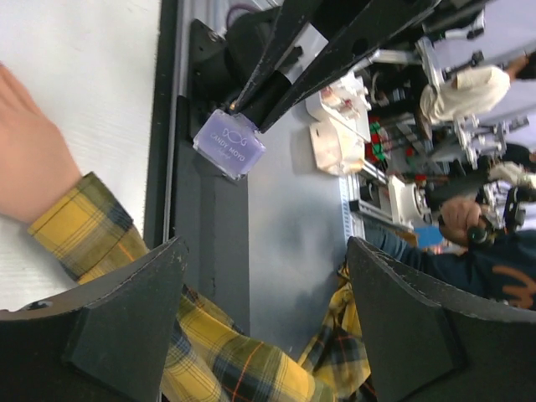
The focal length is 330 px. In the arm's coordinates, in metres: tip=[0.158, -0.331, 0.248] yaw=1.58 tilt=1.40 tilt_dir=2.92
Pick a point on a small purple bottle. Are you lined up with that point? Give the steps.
Small purple bottle: pixel (226, 140)
Where the gripper would land if lowered straight down: (54, 288)
Error right in the picture ≈ 0.008 m
Error up in the picture ≈ 0.076 m
Picture right, in the arm's axes = (cos(yaw), sin(yaw)) = (cos(1.58), sin(1.58)) = (-0.009, 1.000)
Picture up, in the arm's axes = (-sin(yaw), cos(yaw)) = (-1.000, -0.009)
Move = error right × picture right + error up × picture up = 0.008 × (-0.009, 1.000) + 0.076 × (-1.000, -0.009) = (-0.076, 0.007) m
Goal = tip + move = (0.158, -0.331) + (-0.076, 0.007) = (0.082, -0.324) m
Length of the move = √((-0.076)² + 0.007²) = 0.076 m
Lined up (within 0.02 m)? 0.076 ≥ 0.02, so no
